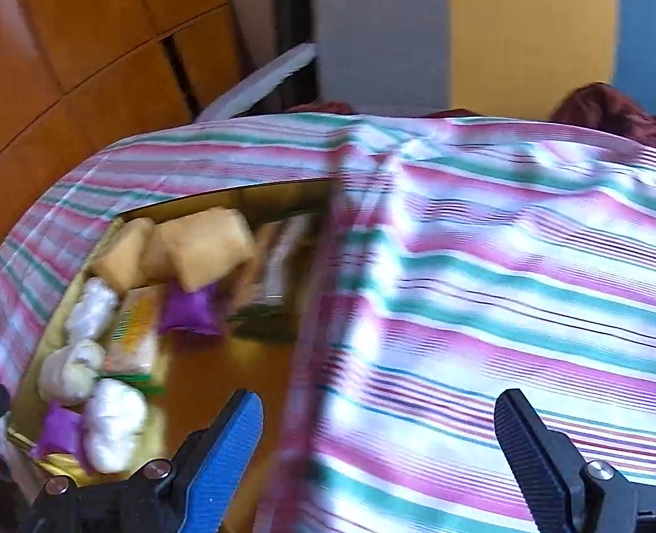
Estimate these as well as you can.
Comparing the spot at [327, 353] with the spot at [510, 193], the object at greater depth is the spot at [510, 193].
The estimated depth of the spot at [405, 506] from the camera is 0.177 metres.
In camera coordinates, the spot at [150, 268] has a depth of 0.350 metres.
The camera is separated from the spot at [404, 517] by 0.173 metres.
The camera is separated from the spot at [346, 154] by 0.407 metres.
